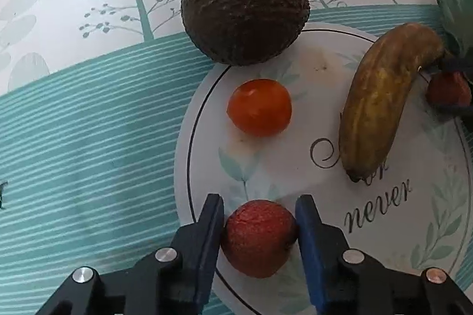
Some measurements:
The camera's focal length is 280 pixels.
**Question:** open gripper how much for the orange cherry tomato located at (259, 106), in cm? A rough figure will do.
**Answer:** Approx. 3 cm

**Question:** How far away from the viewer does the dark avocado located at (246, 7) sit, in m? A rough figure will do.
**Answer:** Approx. 0.11 m

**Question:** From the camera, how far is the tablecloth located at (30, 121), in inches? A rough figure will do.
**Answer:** Approx. 5 in

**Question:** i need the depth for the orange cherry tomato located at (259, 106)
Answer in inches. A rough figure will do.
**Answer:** Approx. 5 in

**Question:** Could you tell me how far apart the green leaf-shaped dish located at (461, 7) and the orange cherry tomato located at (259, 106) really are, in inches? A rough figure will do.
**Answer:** Approx. 11 in

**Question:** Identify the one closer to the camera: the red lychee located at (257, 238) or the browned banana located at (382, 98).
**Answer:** The red lychee

